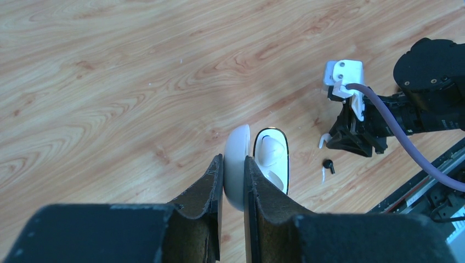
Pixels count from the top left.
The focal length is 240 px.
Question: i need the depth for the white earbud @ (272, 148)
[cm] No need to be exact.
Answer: 15 cm

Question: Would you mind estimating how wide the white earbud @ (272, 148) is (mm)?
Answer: 15 mm

